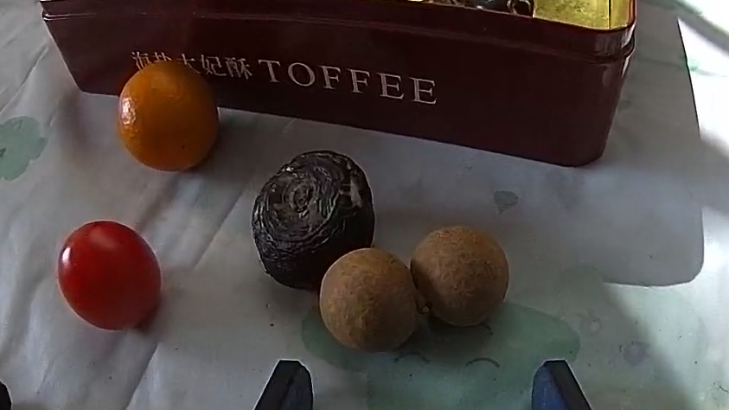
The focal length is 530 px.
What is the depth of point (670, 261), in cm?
14.4
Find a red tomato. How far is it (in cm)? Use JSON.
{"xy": [107, 265], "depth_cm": 12.0}
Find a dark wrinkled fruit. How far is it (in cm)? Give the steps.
Pixel: (314, 210)
Opposite edges: (261, 260), (363, 175)
Size in pixels = sqrt((363 - 261)^2 + (260 - 175)^2) = 133 px
True size ≈ 3.5 cm
Depth = focal length * true size / size in pixels = 530 * 3.5 / 133 = 13.9 cm
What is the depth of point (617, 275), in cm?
14.2
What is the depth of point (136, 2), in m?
0.154
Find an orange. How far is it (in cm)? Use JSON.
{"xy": [169, 120], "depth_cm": 15.1}
